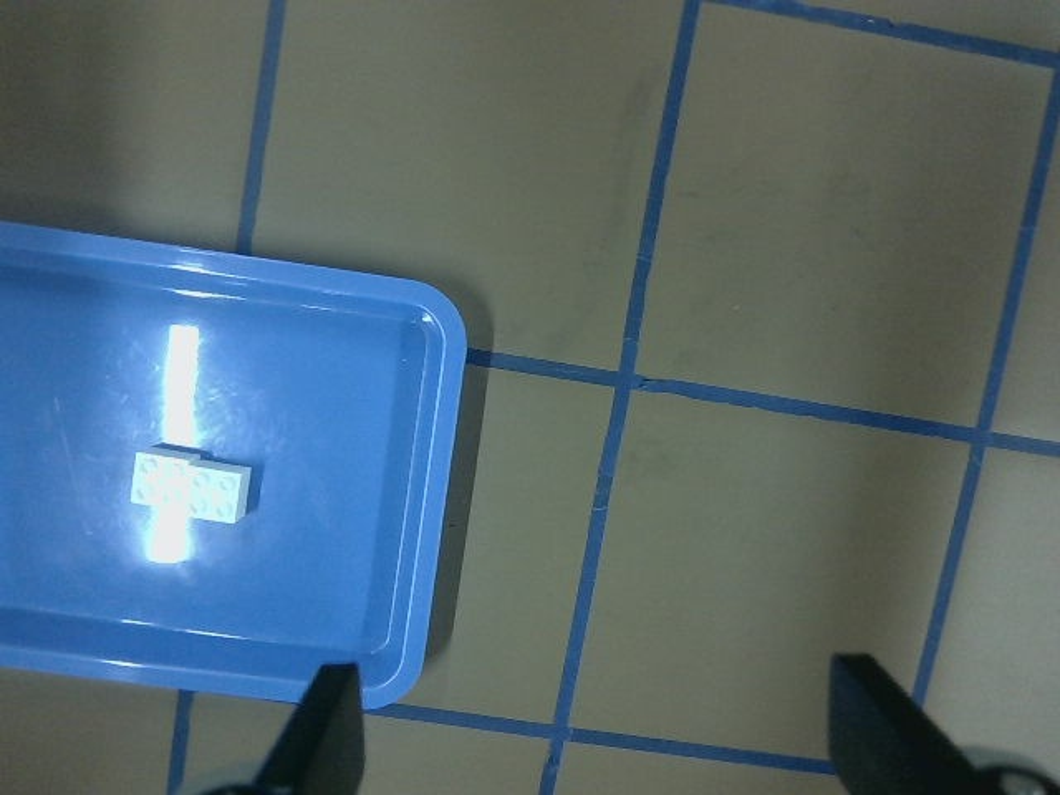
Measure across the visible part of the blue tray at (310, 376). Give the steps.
True span ~ 26.3 cm
Edges: (181, 688), (236, 256)
Span in the image = sqrt((236 - 181)**2 + (688 - 256)**2) = 435 px
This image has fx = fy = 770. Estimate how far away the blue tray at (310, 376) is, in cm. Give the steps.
Depth = focal length * true span / span in the image = 770 * 26.3 / 435 = 46.6 cm
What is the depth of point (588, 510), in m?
0.497
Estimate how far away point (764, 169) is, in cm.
47.3
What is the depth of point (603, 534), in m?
0.499
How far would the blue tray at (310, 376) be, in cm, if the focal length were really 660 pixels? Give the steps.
Depth = focal length * true span / span in the image = 660 * 26.3 / 435 = 39.9 cm
